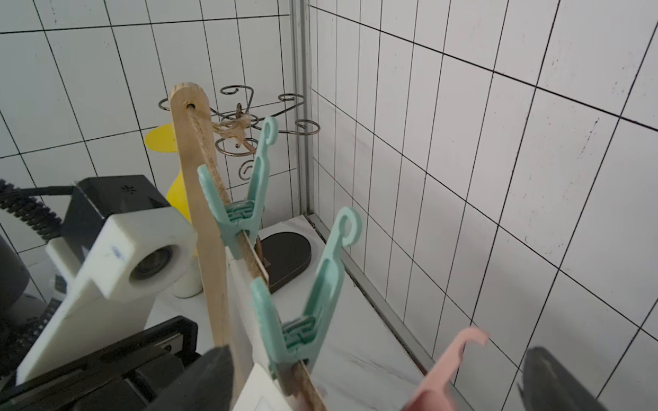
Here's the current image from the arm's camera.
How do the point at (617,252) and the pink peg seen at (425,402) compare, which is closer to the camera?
The pink peg seen at (425,402).
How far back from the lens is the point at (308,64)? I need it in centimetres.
Approx. 75.1 centimetres.
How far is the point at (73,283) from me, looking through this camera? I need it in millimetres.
Approx. 169 millimetres.
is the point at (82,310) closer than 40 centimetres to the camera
Yes.
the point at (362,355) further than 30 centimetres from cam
Yes.
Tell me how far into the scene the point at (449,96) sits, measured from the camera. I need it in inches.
Approx. 16.4 inches.
